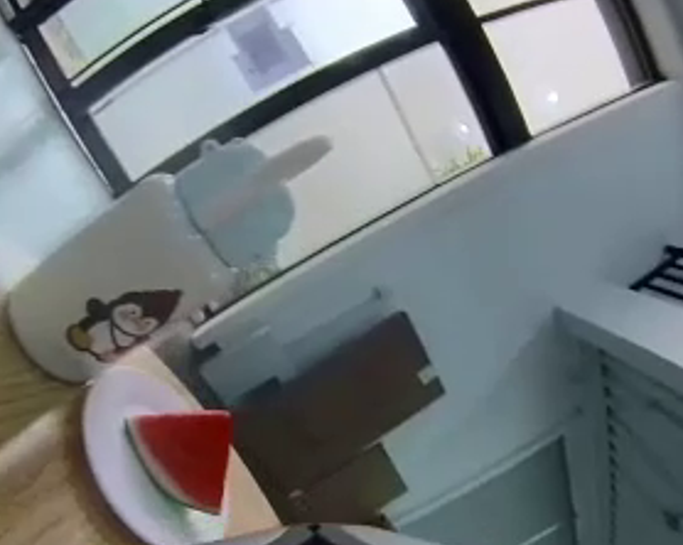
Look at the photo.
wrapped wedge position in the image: Not in this picture
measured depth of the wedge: 20.7 cm
